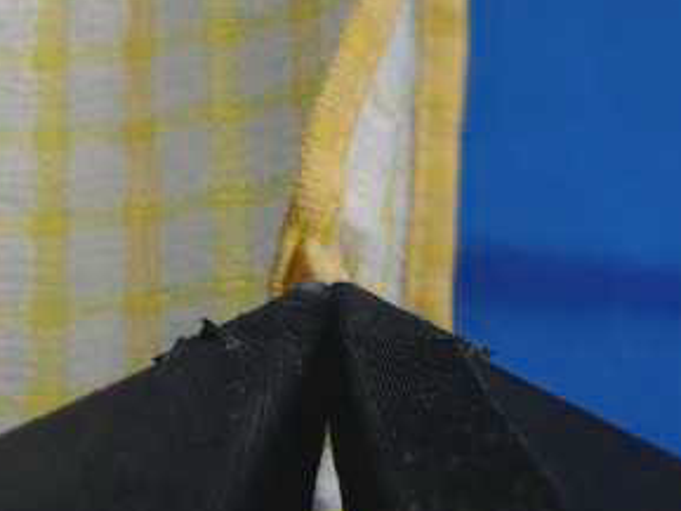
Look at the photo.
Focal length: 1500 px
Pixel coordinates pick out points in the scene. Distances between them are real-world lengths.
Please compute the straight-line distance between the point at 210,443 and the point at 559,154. 16.3 cm.
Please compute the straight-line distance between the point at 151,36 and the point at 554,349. 8.3 cm.
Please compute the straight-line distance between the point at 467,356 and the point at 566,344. 12.0 cm.
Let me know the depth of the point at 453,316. 24.6 cm.
